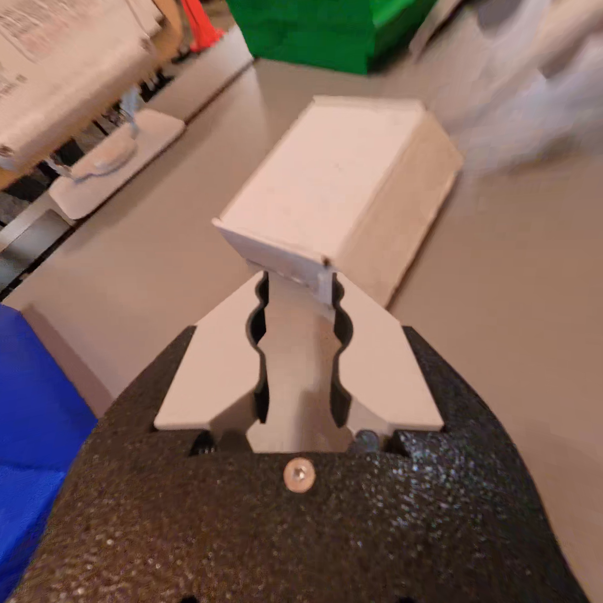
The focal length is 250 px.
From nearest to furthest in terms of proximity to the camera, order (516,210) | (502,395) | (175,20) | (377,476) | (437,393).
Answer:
(377,476) < (437,393) < (502,395) < (516,210) < (175,20)

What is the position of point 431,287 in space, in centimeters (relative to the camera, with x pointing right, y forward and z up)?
(9.5, 18.5, 1.0)

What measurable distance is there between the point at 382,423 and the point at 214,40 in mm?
3767

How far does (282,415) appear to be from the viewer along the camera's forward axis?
0.576 feet

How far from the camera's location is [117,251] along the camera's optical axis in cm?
31.0

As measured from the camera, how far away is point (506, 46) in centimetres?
27.7

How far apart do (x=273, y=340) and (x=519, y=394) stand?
15.9 centimetres

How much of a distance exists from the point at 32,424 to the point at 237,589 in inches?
7.99

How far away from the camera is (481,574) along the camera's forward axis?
3.9 centimetres

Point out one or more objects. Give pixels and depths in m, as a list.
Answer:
- grey table (169, 261): 0.277 m
- blue bin (29, 408): 0.170 m
- green bin (326, 29): 0.312 m
- box (329, 182): 0.186 m

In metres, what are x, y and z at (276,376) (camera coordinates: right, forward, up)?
(-0.018, 0.189, -0.056)

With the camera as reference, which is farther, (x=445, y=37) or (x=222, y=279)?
(x=445, y=37)

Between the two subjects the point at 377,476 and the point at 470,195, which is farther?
the point at 470,195

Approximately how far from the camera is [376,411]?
6.6cm

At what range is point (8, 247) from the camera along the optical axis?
0.389 m

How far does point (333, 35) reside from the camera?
31.2 cm

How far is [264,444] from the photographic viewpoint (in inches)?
6.70

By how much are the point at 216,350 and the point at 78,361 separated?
25.6 centimetres
